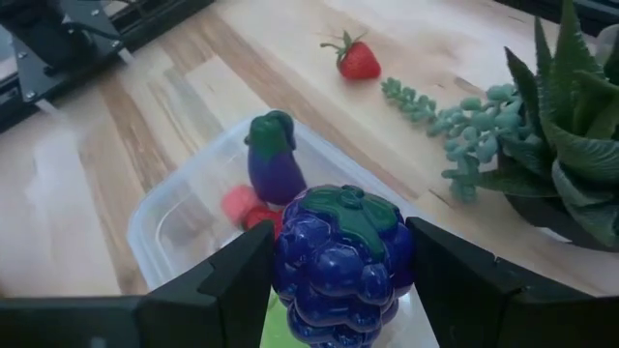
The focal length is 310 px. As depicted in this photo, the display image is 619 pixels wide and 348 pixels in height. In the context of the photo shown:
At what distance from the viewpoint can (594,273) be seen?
0.547ft

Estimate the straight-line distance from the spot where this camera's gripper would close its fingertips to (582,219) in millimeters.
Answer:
85

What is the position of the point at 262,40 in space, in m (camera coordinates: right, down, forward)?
(-0.053, -0.149, 0.343)

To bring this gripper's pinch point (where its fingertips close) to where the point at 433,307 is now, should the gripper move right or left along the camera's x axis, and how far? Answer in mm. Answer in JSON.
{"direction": "right", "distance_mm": 23}

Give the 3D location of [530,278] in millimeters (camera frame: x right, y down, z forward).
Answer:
(45, 21, 63)

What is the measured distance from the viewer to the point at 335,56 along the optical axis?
11.92 inches

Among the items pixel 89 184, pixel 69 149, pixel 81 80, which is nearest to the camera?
pixel 89 184

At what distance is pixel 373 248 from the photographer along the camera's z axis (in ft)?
0.279

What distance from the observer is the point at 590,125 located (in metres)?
0.105

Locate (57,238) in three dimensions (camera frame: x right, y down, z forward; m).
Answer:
(-0.216, 0.053, 0.264)

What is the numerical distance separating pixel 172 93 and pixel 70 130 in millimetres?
122

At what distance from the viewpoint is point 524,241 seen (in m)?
0.182

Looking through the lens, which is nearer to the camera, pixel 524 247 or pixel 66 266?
pixel 524 247

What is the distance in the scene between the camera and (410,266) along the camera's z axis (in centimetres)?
9.4

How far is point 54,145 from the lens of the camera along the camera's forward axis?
331 mm

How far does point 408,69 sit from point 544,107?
0.169m

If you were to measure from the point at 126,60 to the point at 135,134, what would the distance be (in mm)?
130

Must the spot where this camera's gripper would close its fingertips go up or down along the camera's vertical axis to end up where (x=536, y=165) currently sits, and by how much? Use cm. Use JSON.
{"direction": "up", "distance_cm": 2.3}

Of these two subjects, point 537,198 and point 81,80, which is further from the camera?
point 81,80

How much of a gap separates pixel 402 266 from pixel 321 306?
0.086 ft

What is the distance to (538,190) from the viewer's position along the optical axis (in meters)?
0.132

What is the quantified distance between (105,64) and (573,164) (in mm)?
450

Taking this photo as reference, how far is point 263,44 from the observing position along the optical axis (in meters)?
0.339

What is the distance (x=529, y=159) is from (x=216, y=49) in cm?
32.9

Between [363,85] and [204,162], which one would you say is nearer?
[204,162]

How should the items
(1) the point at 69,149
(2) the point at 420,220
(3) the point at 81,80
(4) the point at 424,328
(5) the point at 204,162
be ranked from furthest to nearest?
(3) the point at 81,80
(1) the point at 69,149
(5) the point at 204,162
(4) the point at 424,328
(2) the point at 420,220

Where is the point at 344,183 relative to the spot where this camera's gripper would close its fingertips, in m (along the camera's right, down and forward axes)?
(0.008, -0.014, 0.065)
